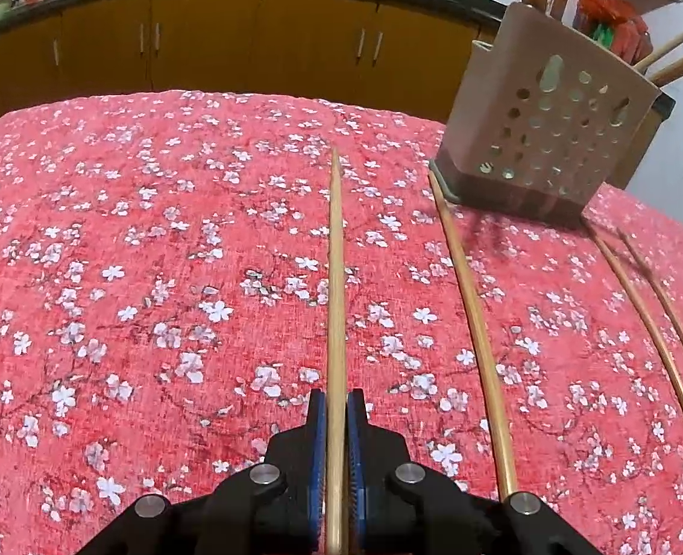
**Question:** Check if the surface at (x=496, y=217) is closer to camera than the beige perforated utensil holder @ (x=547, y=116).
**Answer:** no

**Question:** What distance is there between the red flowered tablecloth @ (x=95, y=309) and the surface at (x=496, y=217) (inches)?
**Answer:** 10 inches

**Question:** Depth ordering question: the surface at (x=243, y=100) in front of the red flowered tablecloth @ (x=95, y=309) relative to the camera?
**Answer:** no

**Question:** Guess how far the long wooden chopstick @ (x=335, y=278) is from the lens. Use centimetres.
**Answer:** 17 centimetres

